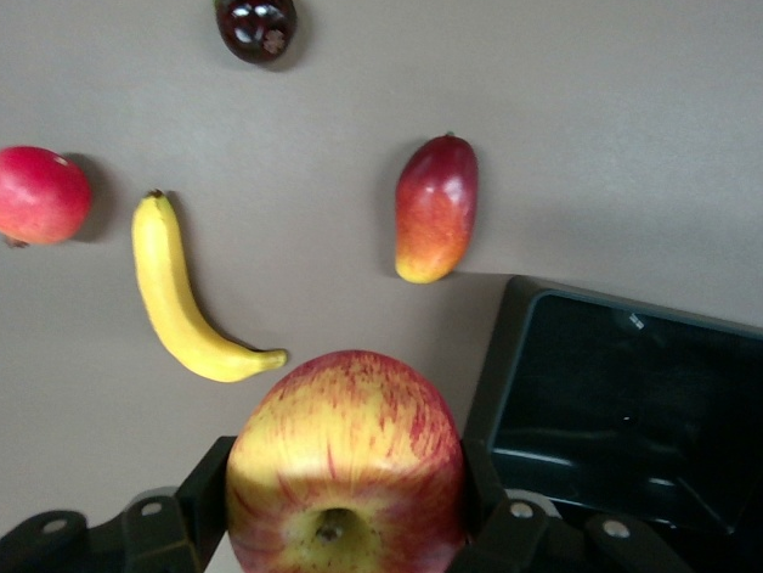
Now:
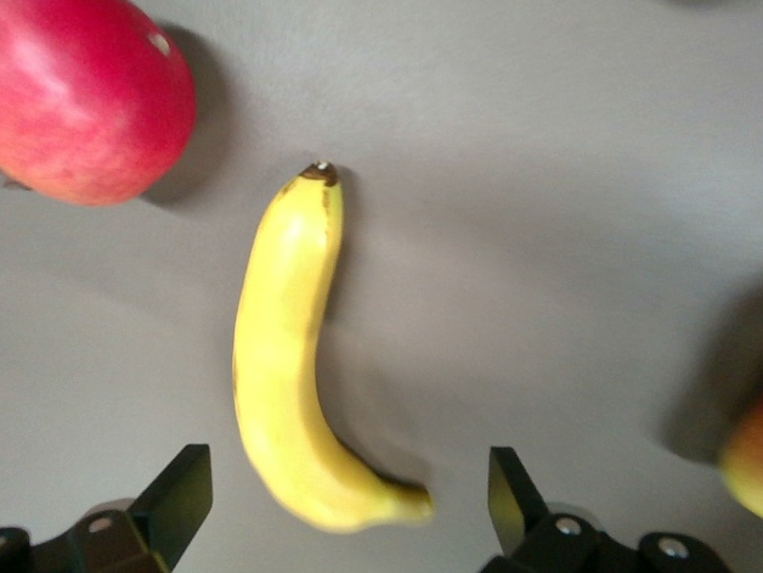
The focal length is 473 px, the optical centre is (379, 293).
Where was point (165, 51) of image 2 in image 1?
[65, 164]
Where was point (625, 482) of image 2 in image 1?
[378, 305]
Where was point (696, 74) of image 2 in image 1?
[301, 96]
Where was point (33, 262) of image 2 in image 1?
[33, 297]
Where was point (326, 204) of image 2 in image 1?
[157, 206]
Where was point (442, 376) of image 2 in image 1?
[260, 280]
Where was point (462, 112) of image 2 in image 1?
[211, 146]
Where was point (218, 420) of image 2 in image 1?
[157, 353]
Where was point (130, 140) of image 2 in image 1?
[58, 203]
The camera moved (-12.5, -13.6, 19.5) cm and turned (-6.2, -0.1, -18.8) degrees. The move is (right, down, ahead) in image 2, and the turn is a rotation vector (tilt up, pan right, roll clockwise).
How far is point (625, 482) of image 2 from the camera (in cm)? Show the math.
In image 1: (378, 305)
Lens distortion: small
Corrected for the turn = (378, 305) rotated by (6.2, 0.1, 18.8) degrees = (383, 254)
Shift in x = 383 - 625 = -242 px
Pixels from centre = 383 - 379 = 4 px
Depth = (focal length * move right - pixels from centre * move ahead) / shift = (473 * (-12.5) - 4 * 19.5) / (-242) = (-5912.5 - 78) / (-242) = -5990.5 / (-242) = 24.8 cm
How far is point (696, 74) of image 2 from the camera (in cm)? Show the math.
In image 1: (301, 96)
Lens distortion: small
Corrected for the turn = (301, 96) rotated by (6.2, 0.1, 18.8) degrees = (378, 18)
Shift in x = 378 - 696 = -318 px
Pixels from centre = 378 - 379 = -1 px
Depth = (focal length * move right - pixels from centre * move ahead) / shift = (473 * (-12.5) - (-1) * 19.5) / (-318) = (-5912.5 - (-19.5)) / (-318) = -5893 / (-318) = 18.5 cm
